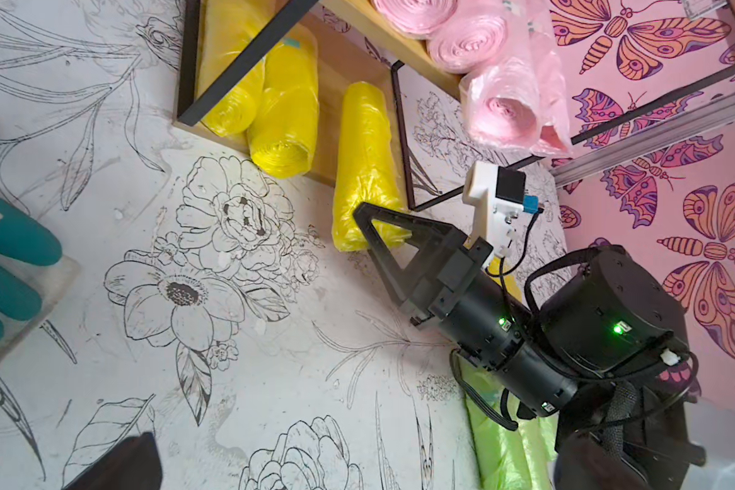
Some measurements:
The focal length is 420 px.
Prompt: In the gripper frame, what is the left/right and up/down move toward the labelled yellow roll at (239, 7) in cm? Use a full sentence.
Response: The horizontal and vertical correction to target the labelled yellow roll at (239, 7) is 9.8 cm to the left and 7.8 cm up.

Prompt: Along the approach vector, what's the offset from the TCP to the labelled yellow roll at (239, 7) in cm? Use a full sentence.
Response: Along where the gripper points, the separation between its tips and the labelled yellow roll at (239, 7) is 31.8 cm.

